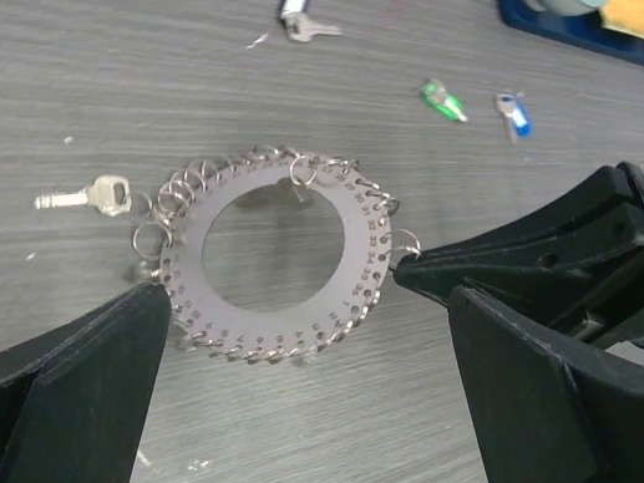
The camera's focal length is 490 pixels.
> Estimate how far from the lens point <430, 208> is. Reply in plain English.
The camera is separated from point <430, 208> by 42.8 centimetres.
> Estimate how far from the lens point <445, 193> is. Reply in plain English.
The camera is separated from point <445, 193> by 44.0 centimetres.
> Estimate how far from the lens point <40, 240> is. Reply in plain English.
The camera is separated from point <40, 240> by 27.2 centimetres.
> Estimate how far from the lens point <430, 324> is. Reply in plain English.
The camera is separated from point <430, 324> by 40.5 centimetres.
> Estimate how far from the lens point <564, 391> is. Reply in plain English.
The camera is separated from point <564, 391> by 8.2 centimetres.
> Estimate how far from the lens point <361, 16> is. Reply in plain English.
The camera is separated from point <361, 16> by 42.6 centimetres.
